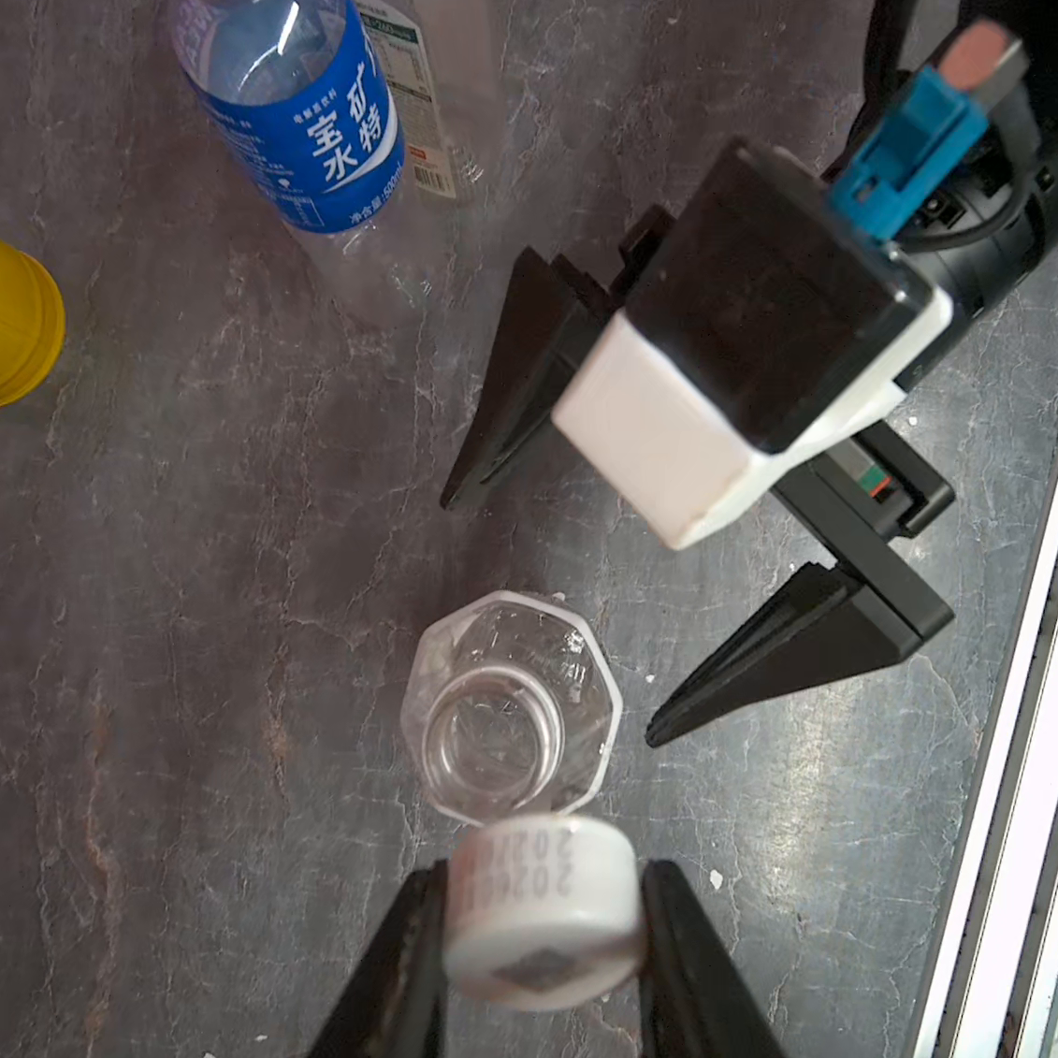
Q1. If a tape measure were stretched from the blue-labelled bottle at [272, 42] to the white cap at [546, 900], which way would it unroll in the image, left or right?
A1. right

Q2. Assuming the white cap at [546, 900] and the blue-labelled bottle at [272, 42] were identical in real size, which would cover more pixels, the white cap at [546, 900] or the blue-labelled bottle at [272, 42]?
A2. the white cap

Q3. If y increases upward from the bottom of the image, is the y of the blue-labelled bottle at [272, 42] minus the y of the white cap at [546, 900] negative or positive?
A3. positive

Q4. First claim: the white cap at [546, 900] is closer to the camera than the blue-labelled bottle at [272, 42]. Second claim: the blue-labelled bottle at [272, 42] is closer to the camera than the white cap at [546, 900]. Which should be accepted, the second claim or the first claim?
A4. the first claim

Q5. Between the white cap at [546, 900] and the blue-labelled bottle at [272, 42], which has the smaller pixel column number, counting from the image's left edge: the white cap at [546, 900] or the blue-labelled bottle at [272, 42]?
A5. the blue-labelled bottle

